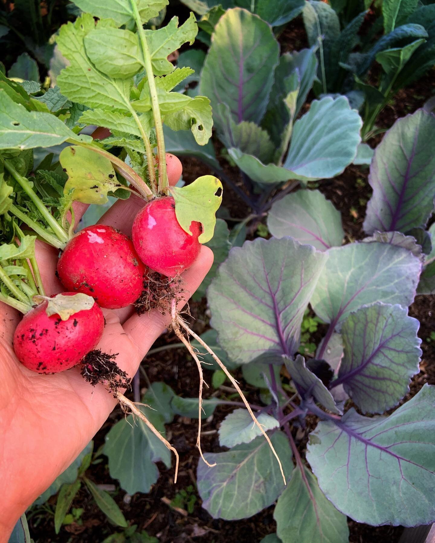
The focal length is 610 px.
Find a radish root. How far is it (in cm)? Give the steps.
Location: (234, 382)
Edge pixels: (172, 310), (285, 483)
Size in pixels = √((285 − 172)² + (483 − 310)²) = 207 px
Actual size ≈ 9.6 cm
Depth = focal length × actual size / size in pixels = 610 × 9.6 / 207 = 28.3 cm
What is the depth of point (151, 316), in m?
0.298
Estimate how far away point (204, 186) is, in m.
0.255
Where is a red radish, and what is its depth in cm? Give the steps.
Location: (57, 338)
Edge pixels: (14, 350), (104, 322)
Size in pixels = √((104 − 14)² + (350 − 322)²) = 94 px
Actual size ≈ 3.8 cm
Depth = focal length × actual size / size in pixels = 610 × 3.8 / 94 = 24.7 cm
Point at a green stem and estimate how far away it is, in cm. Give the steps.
Location: (146, 150)
Edge pixels: (130, 104), (155, 192)
Size in pixels = √((155 − 130)² + (192 − 104)²) = 91 px
Actual size ≈ 3.9 cm
Depth = focal length × actual size / size in pixels = 610 × 3.9 / 91 = 26.1 cm
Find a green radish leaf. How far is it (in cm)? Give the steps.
Location: (86, 71)
Edge pixels: (68, 23), (111, 109)
Size in pixels = √((111 − 68)² + (109 − 23)²) = 96 px
Actual size ≈ 3.8 cm
Depth = focal length × actual size / size in pixels = 610 × 3.8 / 96 = 24.1 cm
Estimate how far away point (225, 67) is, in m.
0.354
